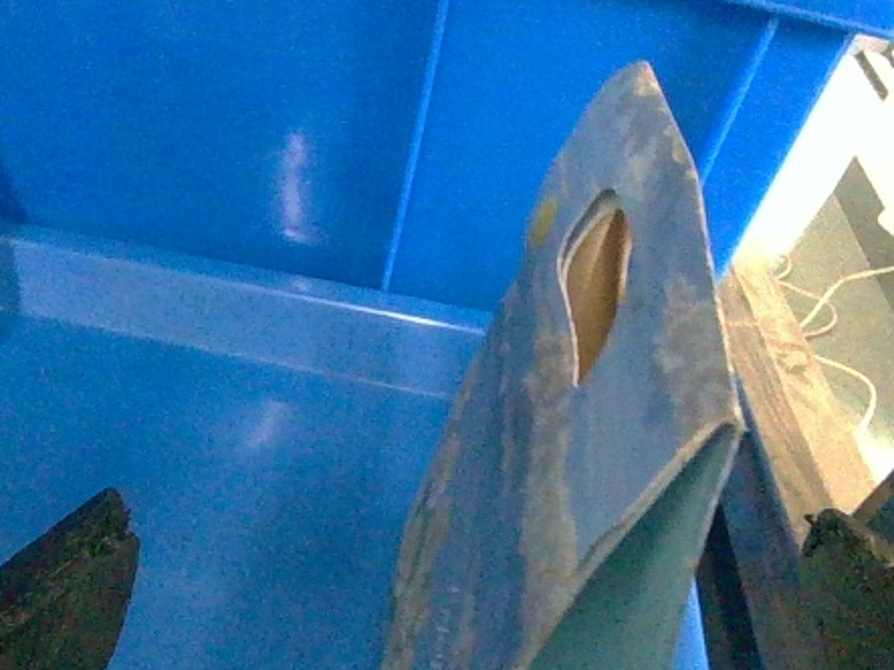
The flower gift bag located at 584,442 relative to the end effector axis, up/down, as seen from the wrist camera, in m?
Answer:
0.003 up
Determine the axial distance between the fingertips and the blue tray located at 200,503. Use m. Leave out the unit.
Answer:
0.124
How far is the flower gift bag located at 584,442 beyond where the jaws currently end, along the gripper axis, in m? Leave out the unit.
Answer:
0.012
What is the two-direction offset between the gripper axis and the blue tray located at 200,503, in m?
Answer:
0.075 left / 0.111 down
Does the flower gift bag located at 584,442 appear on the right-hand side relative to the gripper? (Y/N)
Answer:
Y.
